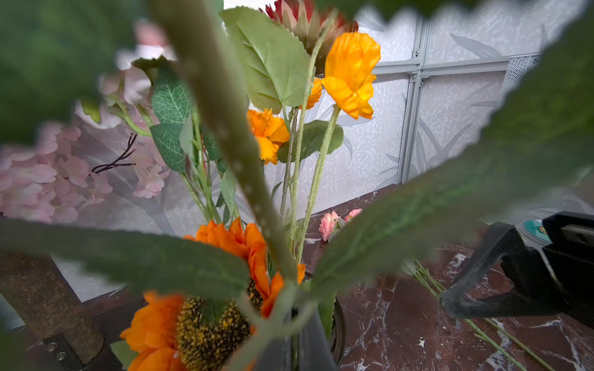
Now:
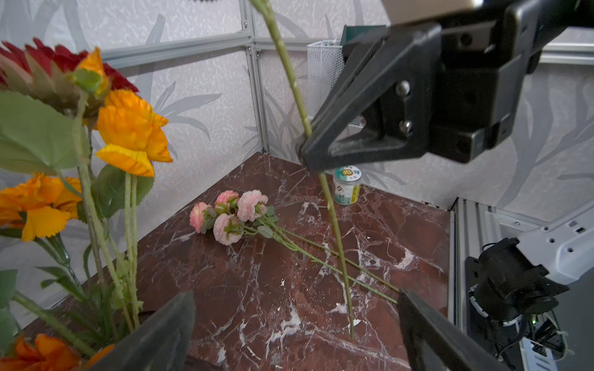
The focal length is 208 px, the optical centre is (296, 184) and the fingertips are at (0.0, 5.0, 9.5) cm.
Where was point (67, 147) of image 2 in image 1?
[297, 85]
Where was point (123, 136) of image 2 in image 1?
[349, 64]
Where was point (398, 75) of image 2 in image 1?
out of view
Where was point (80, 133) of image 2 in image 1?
[313, 68]
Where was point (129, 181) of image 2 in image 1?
[329, 129]
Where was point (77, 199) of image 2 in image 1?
[284, 140]
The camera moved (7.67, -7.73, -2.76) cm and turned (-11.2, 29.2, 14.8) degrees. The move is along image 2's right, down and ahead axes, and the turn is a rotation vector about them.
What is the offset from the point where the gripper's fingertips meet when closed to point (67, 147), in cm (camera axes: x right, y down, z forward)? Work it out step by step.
In image 1: (297, 85)
Lens distortion: small
Without the rotation = (297, 85) rotated by (11.2, -29.2, -14.8) degrees = (129, 23)
Disparity in y = 23 − 147 = -124 px
Pixels from centre = 23 − 184 = -161 px
Depth = (focal length × move down − pixels from centre × move ahead) / disparity = (208 × (-7.73) − (-161) × (-2.76)) / (-124) = (-1607.84 − 444.36) / (-124) = -2052.2 / (-124) = 16.5 cm
Right of the camera = (x − centre x) × depth / focal length = (67 − 296) × 16.5 / 208 = -18.2 cm
Down from the camera = (y − centre y) × depth / focal length = (147 − 184) × 16.5 / 208 = -2.9 cm
Offset = (right, down, depth) − fingertips = (-18.2, -2.9, 16.5) − (0.0, 5.0, 9.5) = (-18.2, -7.9, 7.0) cm
Between the fingers? no
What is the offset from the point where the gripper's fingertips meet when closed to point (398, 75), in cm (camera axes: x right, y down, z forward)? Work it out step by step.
In image 1: out of view, so can't triangulate
Depth by eye ≈ 10.6 cm
Right of the camera ≈ 5.2 cm
Down from the camera ≈ -5.2 cm
Offset = (right, down, depth) − fingertips = (5.2, -5.2, 10.6) − (0.0, 5.0, 9.5) = (5.2, -10.2, 1.1) cm
Between the fingers? no
